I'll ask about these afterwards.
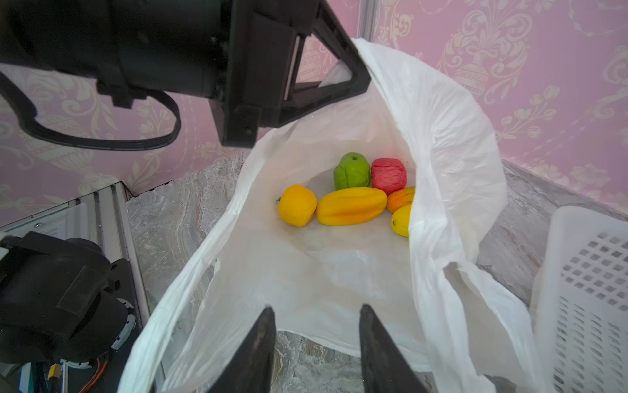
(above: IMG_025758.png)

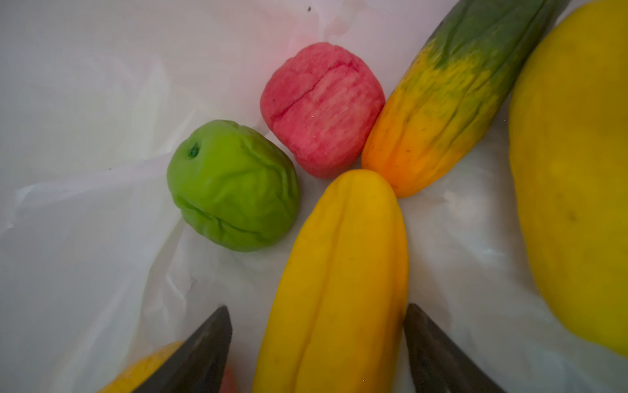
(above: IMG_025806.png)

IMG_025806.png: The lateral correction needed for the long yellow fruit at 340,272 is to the right.
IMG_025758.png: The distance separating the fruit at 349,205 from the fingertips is 0.283 m.
